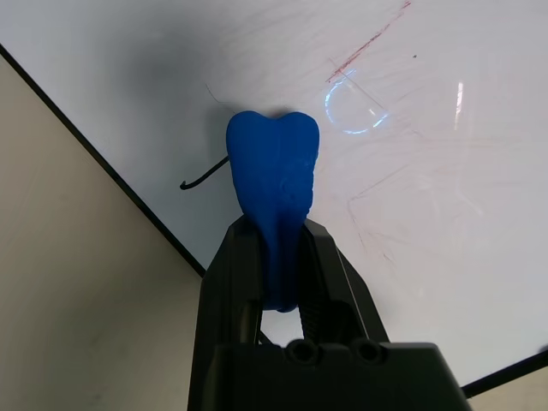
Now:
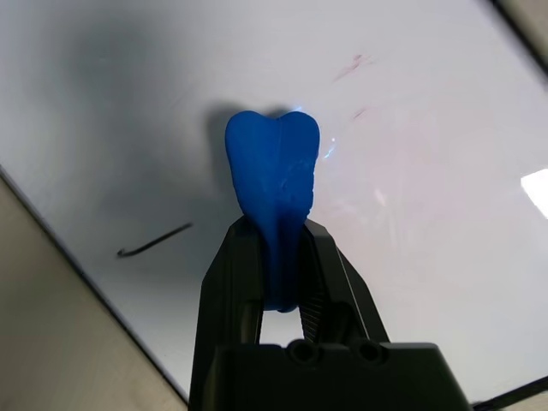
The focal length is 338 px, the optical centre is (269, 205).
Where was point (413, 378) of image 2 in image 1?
on the gripper
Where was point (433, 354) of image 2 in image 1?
on the gripper
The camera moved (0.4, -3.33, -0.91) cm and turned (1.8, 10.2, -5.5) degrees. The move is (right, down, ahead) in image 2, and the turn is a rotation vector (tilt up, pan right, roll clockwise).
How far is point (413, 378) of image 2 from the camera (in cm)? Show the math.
Match in image 1: it moves with the camera, so can't triangulate
Estimated depth ≈ 6.3 cm
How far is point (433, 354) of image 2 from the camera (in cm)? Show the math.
Match in image 1: it moves with the camera, so can't triangulate
Estimated depth ≈ 6.8 cm
